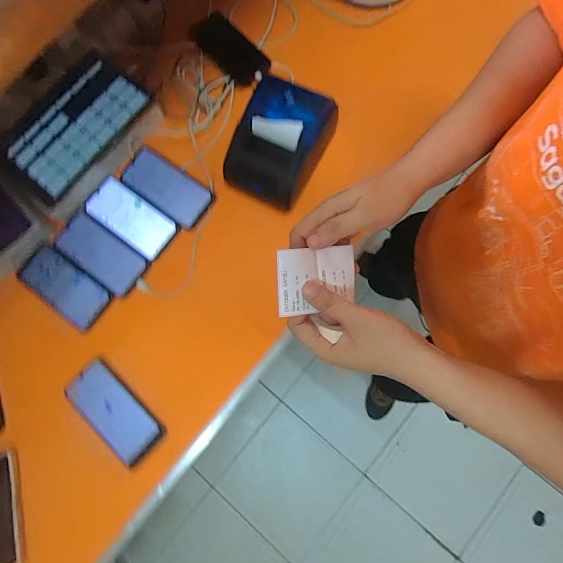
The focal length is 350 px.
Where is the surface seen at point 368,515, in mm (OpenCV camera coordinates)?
(332, 897, 1357)

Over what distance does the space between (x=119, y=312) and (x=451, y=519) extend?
57.29 inches

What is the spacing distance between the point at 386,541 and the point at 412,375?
1403 mm

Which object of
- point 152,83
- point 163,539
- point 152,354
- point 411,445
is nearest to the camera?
point 152,354

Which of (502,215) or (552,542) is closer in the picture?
(502,215)

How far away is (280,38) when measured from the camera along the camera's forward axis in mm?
680

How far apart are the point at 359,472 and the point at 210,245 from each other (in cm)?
117.0

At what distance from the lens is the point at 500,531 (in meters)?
1.317

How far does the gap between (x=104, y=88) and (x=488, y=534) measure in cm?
182.0

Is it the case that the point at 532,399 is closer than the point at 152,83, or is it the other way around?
the point at 532,399

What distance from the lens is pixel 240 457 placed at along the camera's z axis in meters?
1.373

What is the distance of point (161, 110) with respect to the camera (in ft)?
2.053

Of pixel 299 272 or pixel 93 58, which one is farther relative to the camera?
pixel 93 58

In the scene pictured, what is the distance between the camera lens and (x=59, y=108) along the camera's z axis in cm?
62.9

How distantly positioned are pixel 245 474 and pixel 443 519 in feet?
2.531

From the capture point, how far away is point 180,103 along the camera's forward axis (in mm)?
671

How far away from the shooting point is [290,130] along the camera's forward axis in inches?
20.72

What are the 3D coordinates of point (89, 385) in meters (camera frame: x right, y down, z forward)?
(-0.309, 0.168, 0.571)

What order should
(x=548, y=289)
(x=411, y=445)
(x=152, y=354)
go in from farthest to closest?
(x=411, y=445) → (x=152, y=354) → (x=548, y=289)

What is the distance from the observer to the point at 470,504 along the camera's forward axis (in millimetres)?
1354

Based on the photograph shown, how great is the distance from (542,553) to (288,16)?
1.864 metres

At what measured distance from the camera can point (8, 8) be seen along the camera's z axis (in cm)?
30.2

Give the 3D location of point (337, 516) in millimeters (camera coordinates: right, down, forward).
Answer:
(215, 901, 1361)
